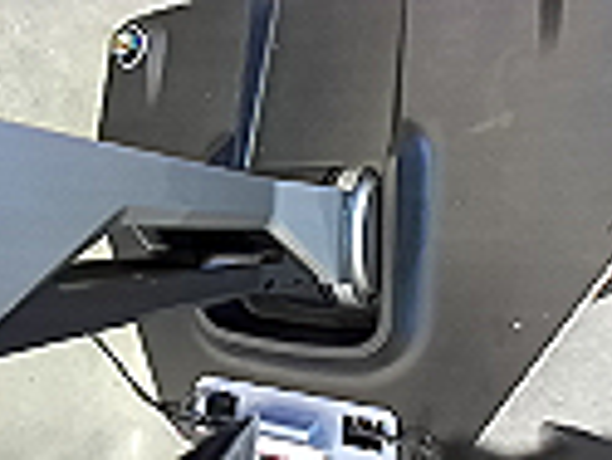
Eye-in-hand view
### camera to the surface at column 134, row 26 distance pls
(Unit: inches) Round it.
23 inches

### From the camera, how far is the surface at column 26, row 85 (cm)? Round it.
113 centimeters

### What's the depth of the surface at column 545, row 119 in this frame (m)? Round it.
0.36 meters

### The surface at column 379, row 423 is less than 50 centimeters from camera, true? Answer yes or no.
yes

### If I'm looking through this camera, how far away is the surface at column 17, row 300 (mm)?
144 millimeters

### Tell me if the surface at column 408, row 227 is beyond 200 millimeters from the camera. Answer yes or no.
yes

